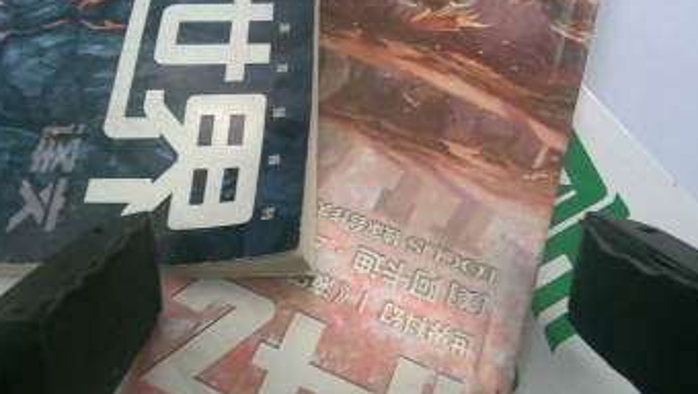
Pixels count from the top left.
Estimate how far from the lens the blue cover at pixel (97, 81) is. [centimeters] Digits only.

10.3

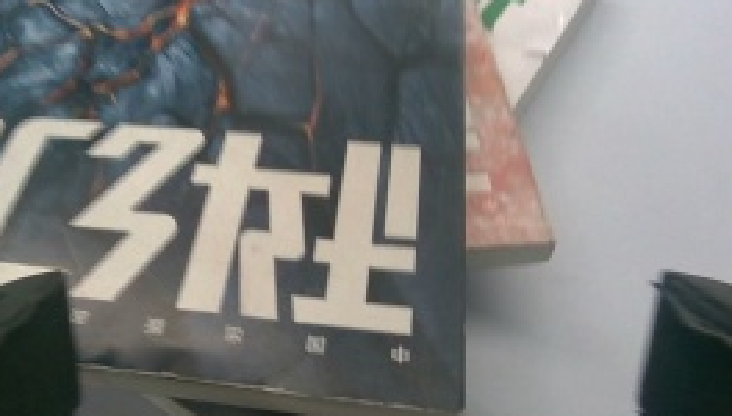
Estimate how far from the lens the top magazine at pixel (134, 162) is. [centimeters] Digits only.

10.4

